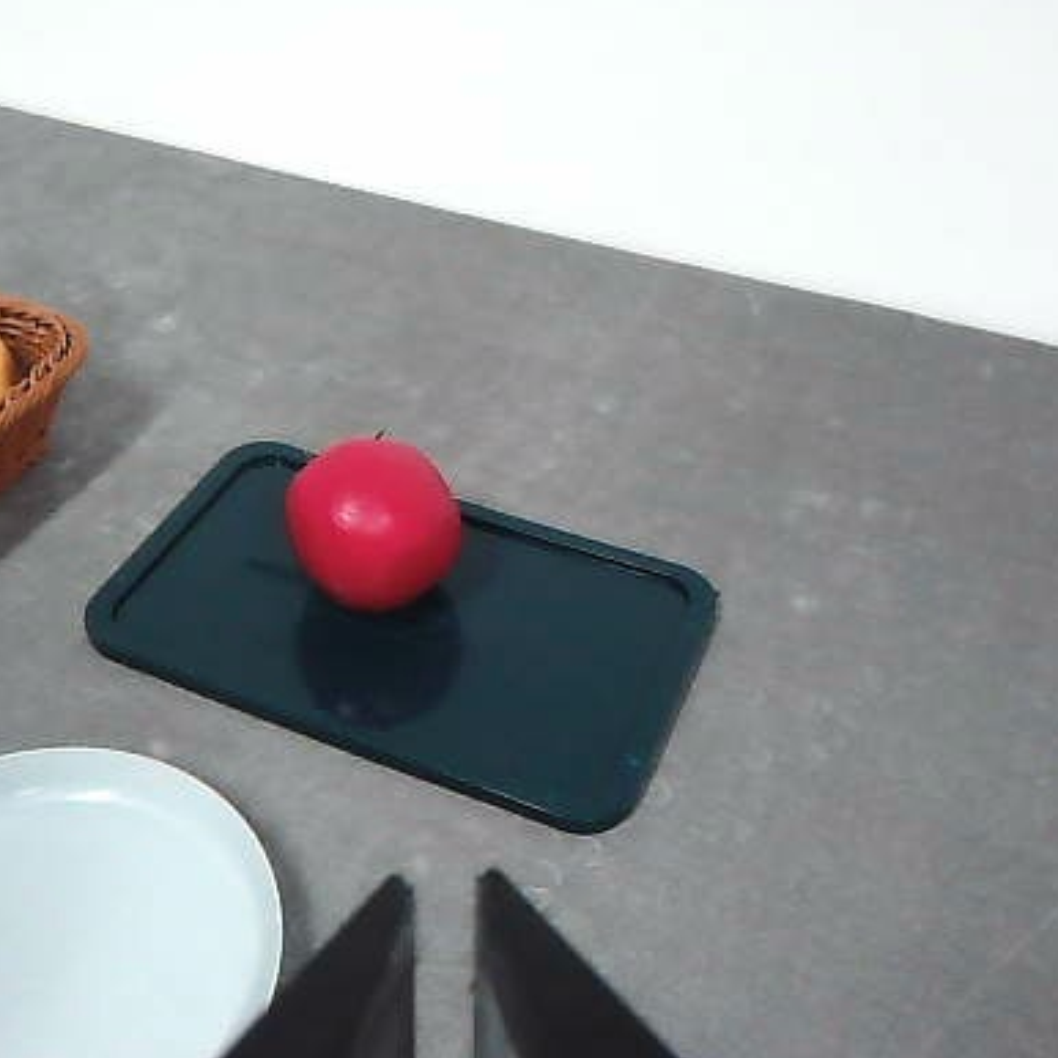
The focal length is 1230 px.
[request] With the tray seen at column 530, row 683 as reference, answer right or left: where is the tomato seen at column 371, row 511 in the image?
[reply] Left
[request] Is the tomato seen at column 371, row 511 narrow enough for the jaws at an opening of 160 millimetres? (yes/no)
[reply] Yes
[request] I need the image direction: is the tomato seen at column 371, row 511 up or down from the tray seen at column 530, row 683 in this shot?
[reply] Up
